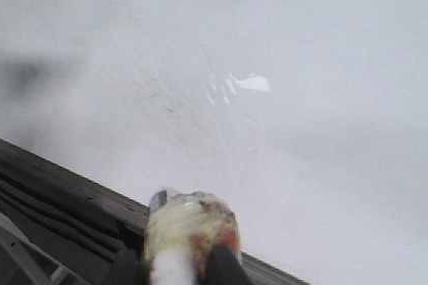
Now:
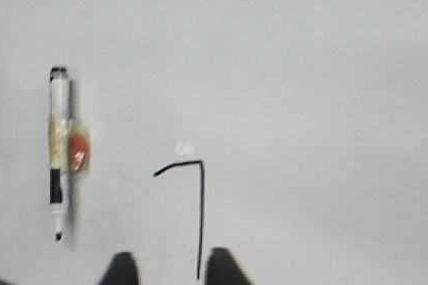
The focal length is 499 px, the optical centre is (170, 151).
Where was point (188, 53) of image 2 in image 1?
out of view
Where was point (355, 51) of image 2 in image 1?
out of view
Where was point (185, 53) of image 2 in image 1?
out of view
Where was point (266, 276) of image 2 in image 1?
[385, 173]
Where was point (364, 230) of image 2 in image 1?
out of view
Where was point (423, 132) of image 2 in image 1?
out of view
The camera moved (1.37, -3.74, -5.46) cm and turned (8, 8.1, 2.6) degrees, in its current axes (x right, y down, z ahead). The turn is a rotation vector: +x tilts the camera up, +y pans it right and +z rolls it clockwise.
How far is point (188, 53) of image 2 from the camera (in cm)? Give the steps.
Same point in image 1: out of view, so can't triangulate
Estimated depth: about 36.7 cm
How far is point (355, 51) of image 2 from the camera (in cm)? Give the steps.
Same point in image 1: out of view, so can't triangulate
Estimated depth: about 30.3 cm
